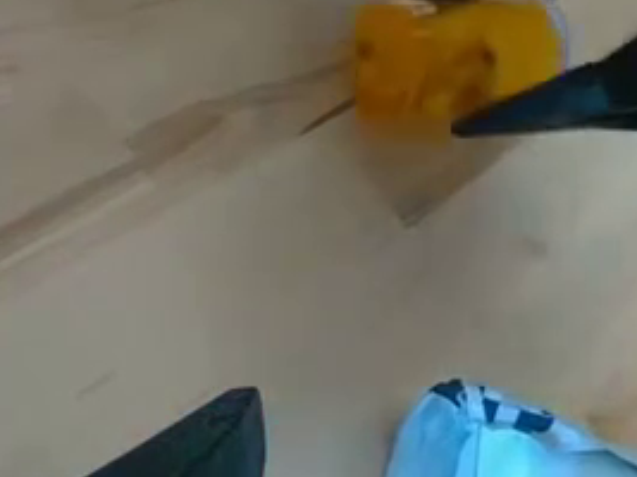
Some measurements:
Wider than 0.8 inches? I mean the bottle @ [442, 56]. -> yes
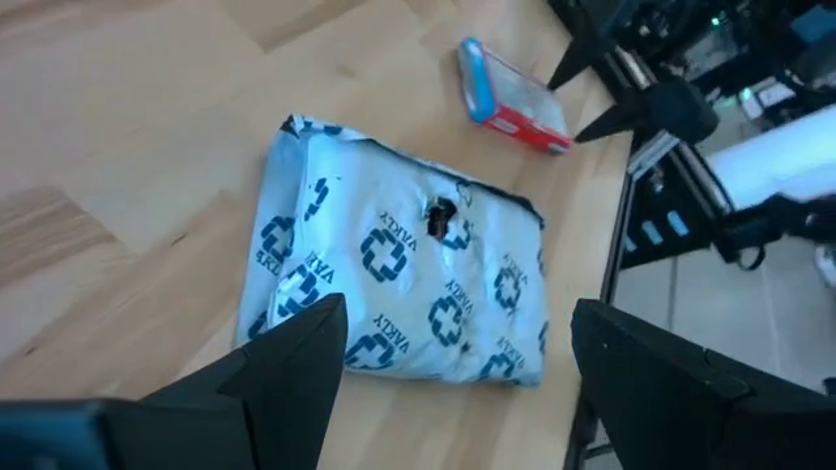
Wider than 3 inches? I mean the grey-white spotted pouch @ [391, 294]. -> yes
